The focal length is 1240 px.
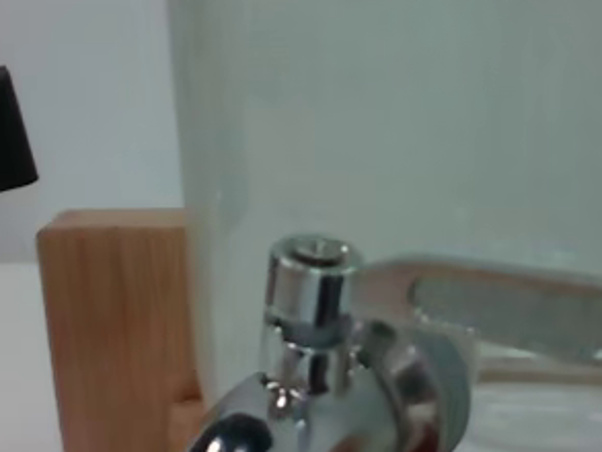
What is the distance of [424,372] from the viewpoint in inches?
8.07

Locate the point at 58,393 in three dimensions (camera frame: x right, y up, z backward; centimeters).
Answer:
(-5.4, -3.7, -28.4)

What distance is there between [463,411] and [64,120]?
488 mm

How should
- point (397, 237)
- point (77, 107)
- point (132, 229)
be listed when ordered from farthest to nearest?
point (77, 107) > point (132, 229) > point (397, 237)

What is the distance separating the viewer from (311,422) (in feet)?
0.62

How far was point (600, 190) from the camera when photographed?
19.8 cm

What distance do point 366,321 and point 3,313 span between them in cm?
49.6

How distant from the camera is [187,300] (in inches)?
10.81

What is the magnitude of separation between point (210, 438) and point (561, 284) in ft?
0.20

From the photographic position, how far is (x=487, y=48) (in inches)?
7.64

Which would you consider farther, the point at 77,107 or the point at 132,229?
the point at 77,107

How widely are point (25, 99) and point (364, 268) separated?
1.763 feet

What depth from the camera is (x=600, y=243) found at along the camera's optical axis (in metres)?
0.20

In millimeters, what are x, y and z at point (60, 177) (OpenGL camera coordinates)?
(-130, 26, -688)

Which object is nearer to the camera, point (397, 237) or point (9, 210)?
point (397, 237)

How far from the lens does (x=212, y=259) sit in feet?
0.78

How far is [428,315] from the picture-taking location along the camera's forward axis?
0.17 m

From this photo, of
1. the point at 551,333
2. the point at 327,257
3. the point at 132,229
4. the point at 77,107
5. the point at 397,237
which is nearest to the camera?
the point at 551,333

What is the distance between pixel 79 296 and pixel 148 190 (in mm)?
351

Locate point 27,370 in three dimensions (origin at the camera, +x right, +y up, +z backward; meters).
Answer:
(-0.125, -0.067, -0.588)

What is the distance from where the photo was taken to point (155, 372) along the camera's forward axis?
0.28m

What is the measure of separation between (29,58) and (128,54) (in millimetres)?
93

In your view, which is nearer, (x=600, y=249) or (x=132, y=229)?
(x=600, y=249)
